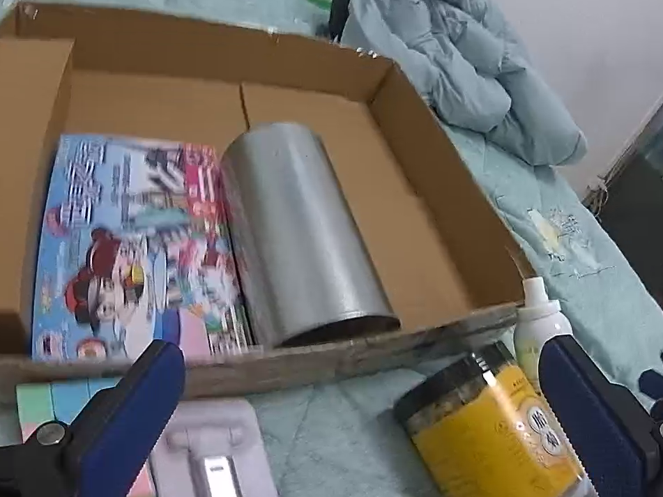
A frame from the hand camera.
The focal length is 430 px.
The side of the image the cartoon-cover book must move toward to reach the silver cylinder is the right.
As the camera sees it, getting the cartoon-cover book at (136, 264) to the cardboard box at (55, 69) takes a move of 0.11 m to the left, 0.15 m up and 0.03 m forward.
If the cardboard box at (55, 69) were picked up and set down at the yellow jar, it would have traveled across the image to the right.
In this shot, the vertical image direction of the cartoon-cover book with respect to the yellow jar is up.
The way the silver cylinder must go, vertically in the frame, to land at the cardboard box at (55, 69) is up.
